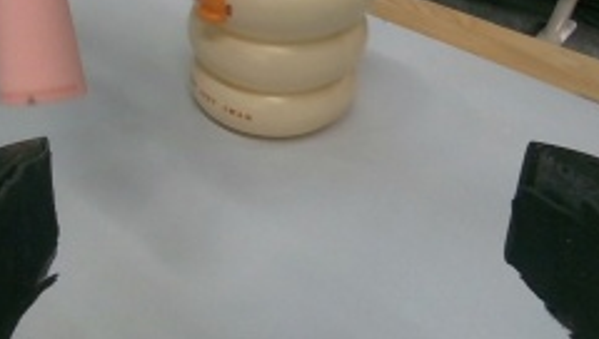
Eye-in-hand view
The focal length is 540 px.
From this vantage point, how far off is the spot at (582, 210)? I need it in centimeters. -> approx. 8.1cm
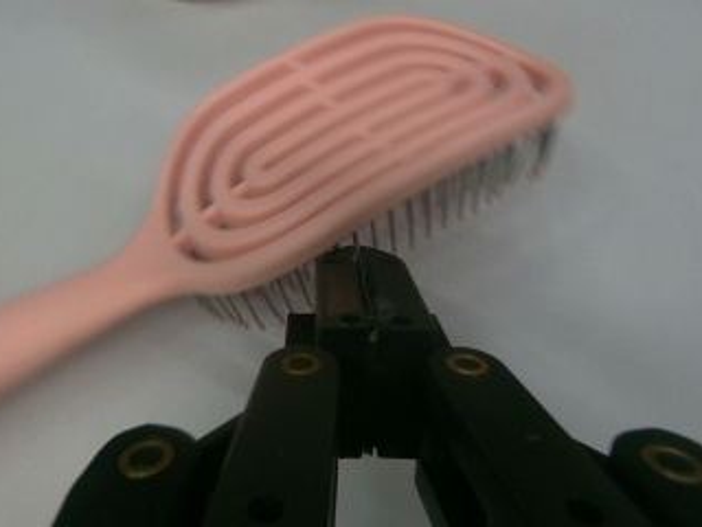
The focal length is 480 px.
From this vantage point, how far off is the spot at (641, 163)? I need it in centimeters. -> approx. 16.8cm
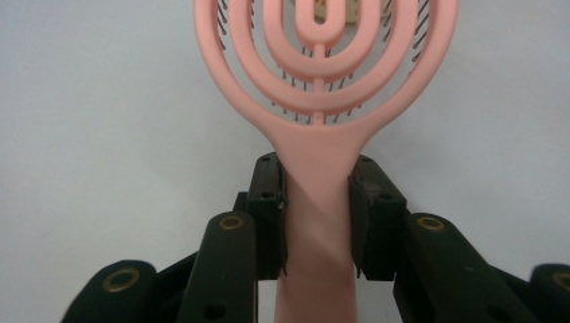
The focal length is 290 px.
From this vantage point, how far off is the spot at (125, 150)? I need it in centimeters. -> approx. 17.2cm
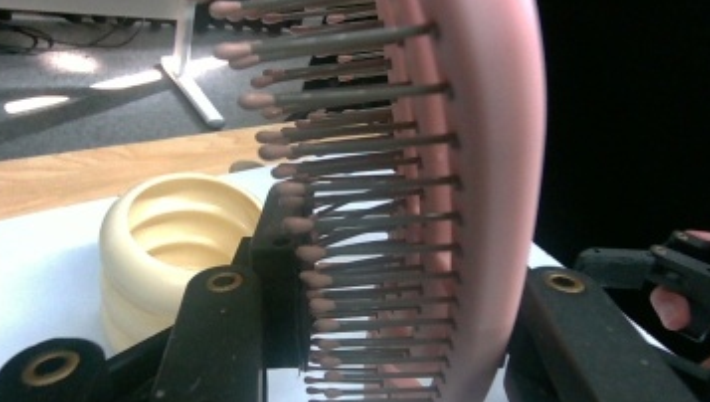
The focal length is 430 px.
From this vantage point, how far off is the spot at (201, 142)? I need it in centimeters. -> approx. 50.0cm
